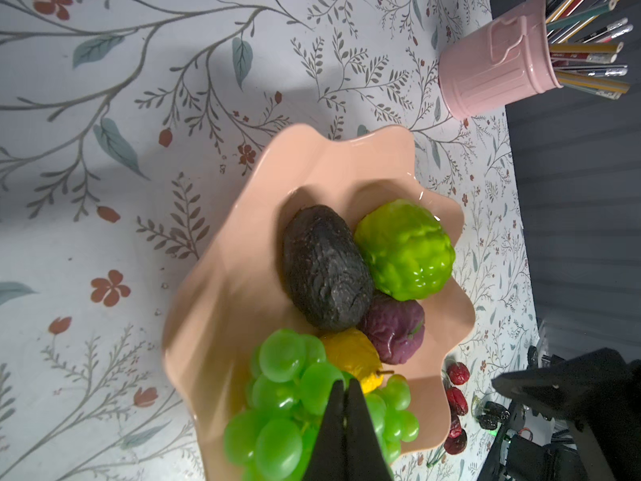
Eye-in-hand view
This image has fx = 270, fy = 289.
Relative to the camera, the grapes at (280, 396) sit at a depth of 12.5 cm.
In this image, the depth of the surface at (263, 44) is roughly 20.1 cm.
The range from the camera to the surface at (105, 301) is 15.2 cm.
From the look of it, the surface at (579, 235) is 49.4 cm from the camera.
